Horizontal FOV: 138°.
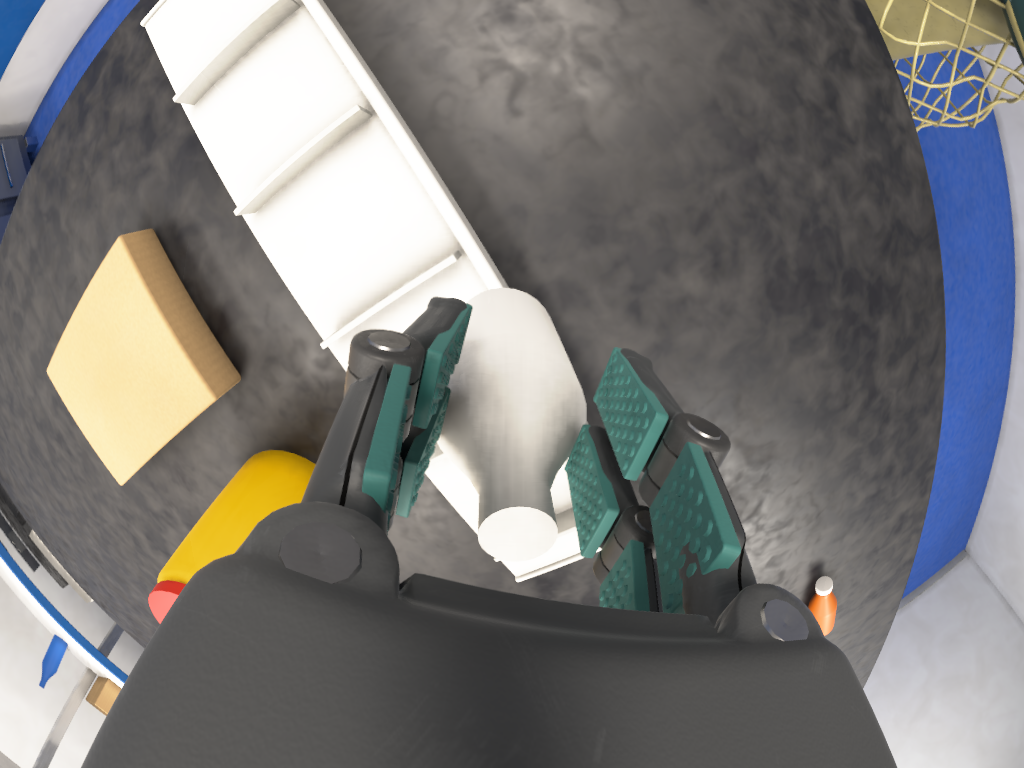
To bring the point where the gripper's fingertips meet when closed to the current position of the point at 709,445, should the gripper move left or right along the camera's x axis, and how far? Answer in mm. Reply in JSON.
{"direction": "right", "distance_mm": 40}

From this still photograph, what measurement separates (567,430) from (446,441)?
0.042 metres

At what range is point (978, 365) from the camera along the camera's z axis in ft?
4.514

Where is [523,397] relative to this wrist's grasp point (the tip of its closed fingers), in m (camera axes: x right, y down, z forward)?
(0.000, -0.006, 0.008)

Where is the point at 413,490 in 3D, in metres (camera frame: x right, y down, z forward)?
(-0.026, 0.028, 0.107)

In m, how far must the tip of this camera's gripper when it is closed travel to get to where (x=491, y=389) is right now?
0.016

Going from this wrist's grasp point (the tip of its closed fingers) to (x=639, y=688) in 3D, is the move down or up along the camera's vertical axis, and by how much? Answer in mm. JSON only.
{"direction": "down", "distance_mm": 16}

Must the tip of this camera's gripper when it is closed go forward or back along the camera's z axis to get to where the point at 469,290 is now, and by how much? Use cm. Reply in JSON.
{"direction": "forward", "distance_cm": 23.9}

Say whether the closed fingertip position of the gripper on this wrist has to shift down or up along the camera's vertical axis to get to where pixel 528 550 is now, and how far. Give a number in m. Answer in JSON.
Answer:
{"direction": "down", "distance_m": 0.035}

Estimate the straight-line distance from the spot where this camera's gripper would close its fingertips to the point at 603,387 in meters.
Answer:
0.030

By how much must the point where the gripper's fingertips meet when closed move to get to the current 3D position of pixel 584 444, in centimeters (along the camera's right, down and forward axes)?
(2.1, 1.0, 1.3)

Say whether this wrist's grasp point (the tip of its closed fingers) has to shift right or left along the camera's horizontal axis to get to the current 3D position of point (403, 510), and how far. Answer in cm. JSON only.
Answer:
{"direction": "left", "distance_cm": 3.2}

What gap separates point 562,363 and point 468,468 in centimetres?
5.1

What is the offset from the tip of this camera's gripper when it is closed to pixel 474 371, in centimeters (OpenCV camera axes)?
(-1.6, -1.4, 1.6)

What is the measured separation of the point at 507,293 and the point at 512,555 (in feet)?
0.480

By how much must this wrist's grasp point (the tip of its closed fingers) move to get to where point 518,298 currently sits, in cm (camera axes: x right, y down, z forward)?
(0.0, -5.4, 8.6)

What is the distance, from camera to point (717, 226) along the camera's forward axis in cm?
35.9

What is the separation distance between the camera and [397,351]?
82mm

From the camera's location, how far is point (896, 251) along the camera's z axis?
0.353m

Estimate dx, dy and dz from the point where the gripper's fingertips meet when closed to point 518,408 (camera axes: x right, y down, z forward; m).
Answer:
(-0.001, -0.003, 0.005)
